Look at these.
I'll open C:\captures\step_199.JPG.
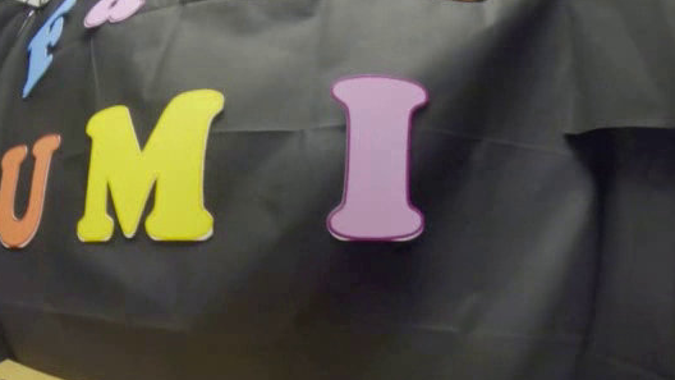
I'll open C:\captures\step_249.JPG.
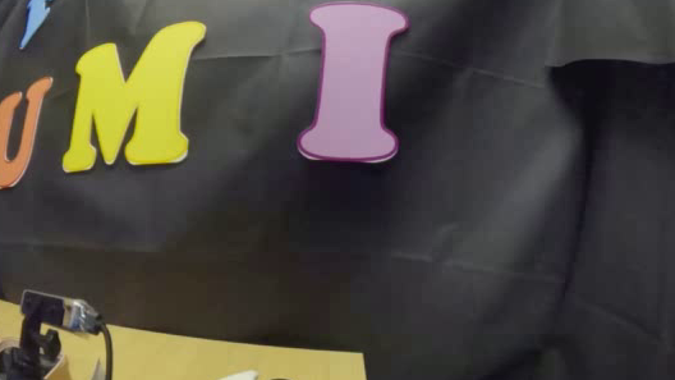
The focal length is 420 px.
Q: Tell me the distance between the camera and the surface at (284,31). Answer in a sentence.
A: The surface at (284,31) sits about 71.5 cm away.
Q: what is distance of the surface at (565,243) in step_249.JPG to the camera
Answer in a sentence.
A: The surface at (565,243) in step_249.JPG sits about 71.9 cm away.
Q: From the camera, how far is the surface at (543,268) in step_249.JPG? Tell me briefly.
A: Close to 72.6 cm.
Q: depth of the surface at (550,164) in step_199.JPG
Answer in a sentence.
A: It's about 72.3 cm away.
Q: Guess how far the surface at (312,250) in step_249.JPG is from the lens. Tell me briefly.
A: 73.4 cm, roughly.
